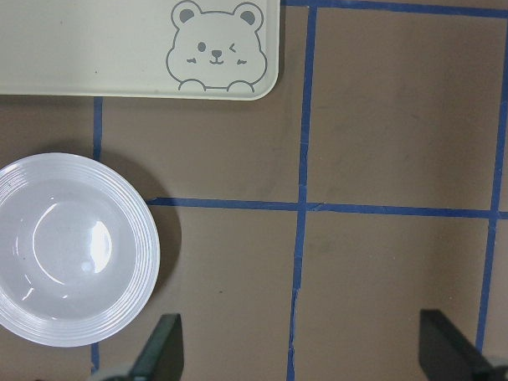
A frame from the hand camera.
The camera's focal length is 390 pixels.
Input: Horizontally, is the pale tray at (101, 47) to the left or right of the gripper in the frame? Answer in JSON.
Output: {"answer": "left"}
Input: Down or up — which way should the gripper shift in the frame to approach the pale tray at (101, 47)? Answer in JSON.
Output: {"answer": "up"}
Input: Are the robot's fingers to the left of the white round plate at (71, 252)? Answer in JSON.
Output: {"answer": false}
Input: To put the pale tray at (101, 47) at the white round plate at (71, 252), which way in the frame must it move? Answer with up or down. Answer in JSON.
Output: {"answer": "down"}
